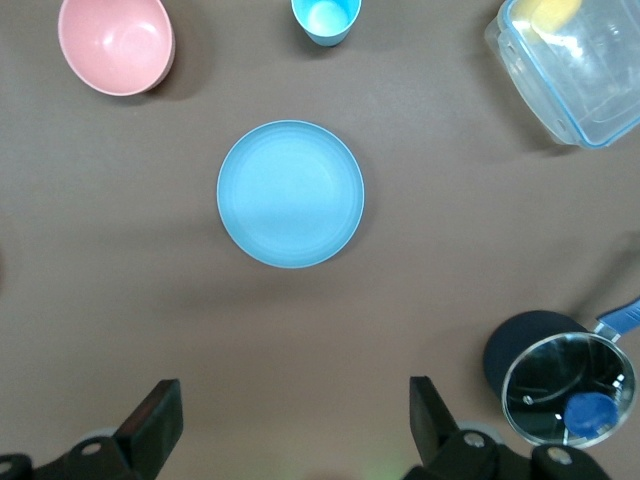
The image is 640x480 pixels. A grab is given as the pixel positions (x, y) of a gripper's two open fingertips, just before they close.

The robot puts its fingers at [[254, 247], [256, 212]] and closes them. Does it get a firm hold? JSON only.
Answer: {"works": false, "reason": "too_narrow"}

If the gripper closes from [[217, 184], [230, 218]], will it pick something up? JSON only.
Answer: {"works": false, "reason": "too_narrow"}

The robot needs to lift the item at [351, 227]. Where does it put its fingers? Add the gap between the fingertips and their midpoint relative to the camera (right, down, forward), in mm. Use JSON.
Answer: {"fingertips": [[290, 275], [301, 242]], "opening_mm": 52, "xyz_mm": [-37, 25, 552]}

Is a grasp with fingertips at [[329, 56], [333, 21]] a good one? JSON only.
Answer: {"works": true}

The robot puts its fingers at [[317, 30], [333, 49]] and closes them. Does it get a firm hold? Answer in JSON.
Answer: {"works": false, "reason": "slips"}

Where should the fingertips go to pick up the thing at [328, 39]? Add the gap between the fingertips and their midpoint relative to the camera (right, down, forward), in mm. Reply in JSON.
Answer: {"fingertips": [[324, 52], [326, 28]], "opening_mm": 27, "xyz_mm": [4, -240, 458]}

